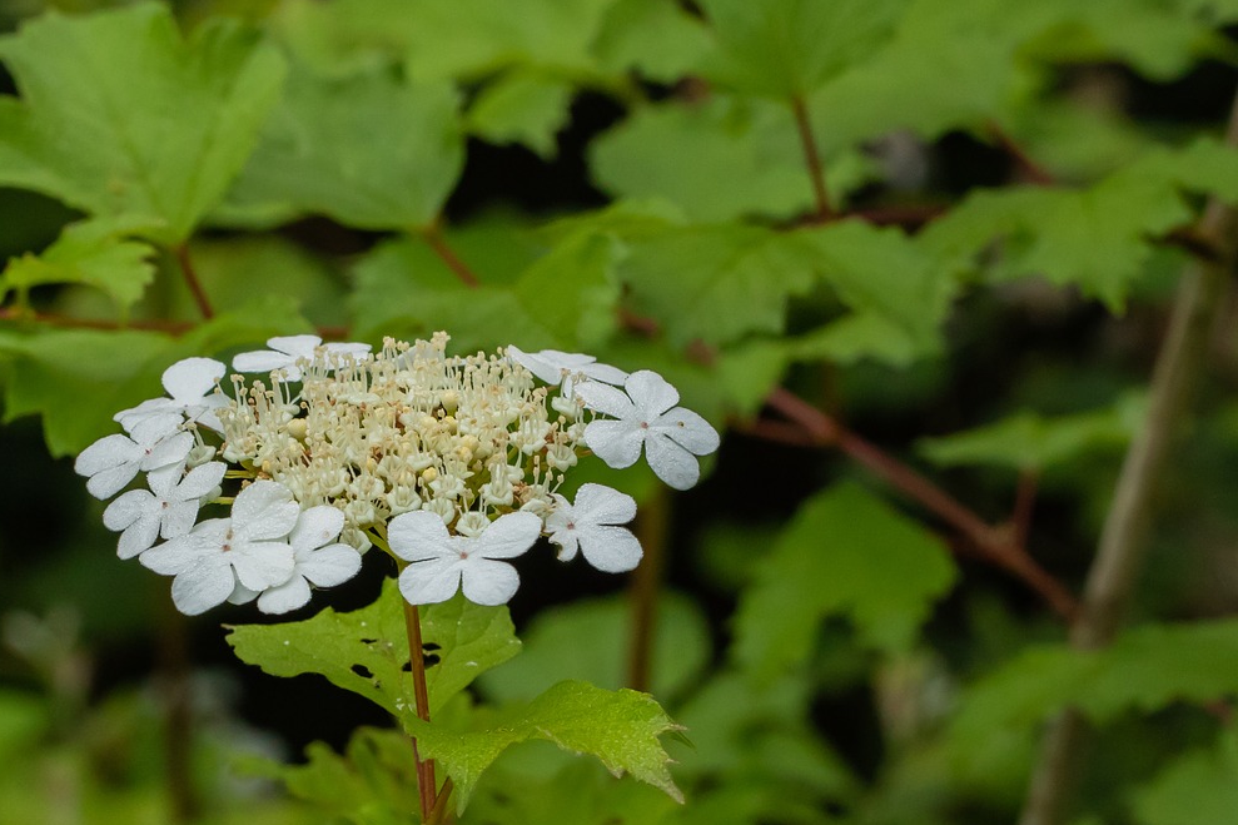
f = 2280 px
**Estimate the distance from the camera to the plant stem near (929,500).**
0.430 m

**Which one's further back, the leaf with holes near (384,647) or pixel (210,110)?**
pixel (210,110)

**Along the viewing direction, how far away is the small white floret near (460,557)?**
0.271 m

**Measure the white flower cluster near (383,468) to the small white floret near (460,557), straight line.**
0.018 m

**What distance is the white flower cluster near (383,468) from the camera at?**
0.282 m

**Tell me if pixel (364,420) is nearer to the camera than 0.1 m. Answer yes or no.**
no

